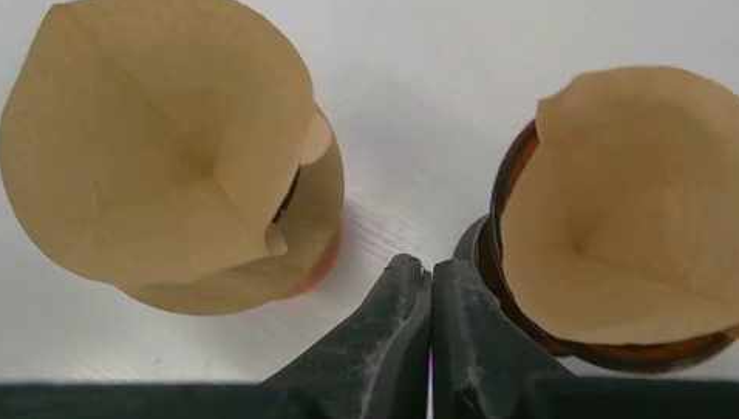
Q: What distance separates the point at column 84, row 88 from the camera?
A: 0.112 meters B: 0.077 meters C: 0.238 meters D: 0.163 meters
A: C
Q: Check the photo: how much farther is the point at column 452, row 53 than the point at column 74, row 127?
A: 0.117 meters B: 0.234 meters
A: B
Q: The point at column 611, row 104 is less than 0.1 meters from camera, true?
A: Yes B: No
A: B
